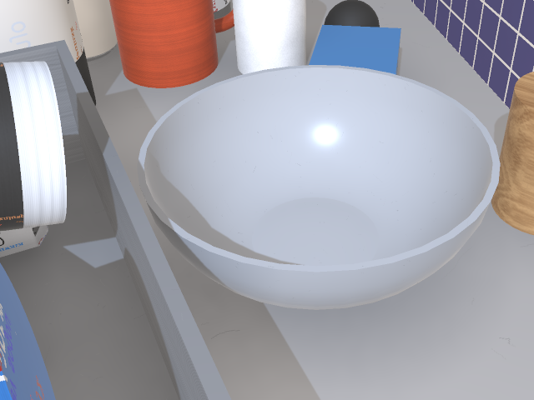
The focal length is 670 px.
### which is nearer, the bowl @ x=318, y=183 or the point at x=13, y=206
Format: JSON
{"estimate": "point at x=13, y=206"}

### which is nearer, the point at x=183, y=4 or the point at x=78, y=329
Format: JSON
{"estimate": "point at x=78, y=329"}

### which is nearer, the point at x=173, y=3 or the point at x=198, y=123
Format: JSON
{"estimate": "point at x=198, y=123"}

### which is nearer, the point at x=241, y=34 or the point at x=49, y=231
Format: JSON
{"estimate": "point at x=49, y=231"}

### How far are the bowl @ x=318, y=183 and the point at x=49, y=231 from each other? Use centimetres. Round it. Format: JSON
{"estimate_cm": 14}

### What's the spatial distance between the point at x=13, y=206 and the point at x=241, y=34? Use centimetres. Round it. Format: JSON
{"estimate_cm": 26}

